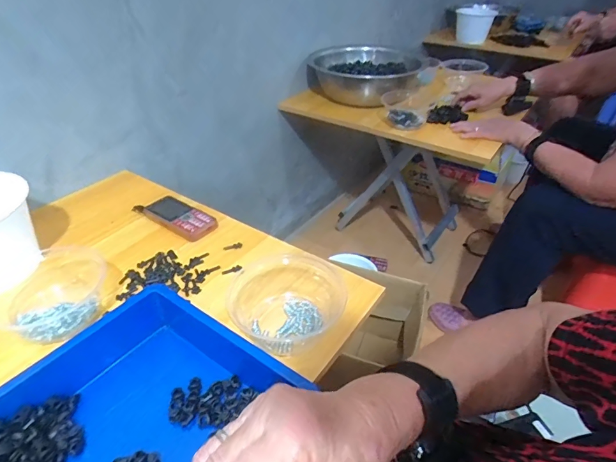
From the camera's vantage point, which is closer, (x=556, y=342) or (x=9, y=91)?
(x=556, y=342)

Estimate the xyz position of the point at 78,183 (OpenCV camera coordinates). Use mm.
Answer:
(-450, -93, 783)

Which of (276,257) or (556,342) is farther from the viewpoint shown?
(276,257)

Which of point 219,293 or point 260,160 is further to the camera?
point 260,160

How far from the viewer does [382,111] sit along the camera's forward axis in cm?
104.4

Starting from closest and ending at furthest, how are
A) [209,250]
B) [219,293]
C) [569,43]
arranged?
[219,293] < [209,250] < [569,43]

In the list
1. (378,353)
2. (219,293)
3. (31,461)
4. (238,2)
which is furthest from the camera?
(378,353)

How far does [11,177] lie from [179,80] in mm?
427

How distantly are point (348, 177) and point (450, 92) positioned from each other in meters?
0.471

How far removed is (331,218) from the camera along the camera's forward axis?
156.8 centimetres

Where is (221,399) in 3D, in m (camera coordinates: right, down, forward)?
(-0.089, 0.173, 0.410)

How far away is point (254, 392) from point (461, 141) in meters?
0.783

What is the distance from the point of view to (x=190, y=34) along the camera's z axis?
84.5 cm

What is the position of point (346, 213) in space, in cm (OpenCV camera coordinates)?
(14.1, -6.5, 146.8)

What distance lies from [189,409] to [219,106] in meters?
0.779

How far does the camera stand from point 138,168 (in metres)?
0.874

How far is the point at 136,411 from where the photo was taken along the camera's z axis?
0.414m

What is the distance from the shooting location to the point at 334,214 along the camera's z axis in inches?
62.61

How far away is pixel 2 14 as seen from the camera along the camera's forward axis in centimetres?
57.3

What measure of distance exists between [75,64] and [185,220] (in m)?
0.328

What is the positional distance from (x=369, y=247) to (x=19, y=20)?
3.704 feet

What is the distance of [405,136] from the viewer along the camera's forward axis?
3.263ft

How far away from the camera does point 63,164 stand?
2.437ft
